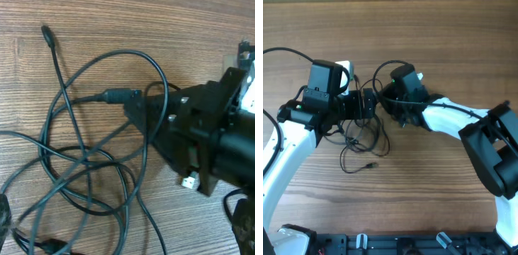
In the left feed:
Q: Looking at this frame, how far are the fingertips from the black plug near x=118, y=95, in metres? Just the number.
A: 0.157
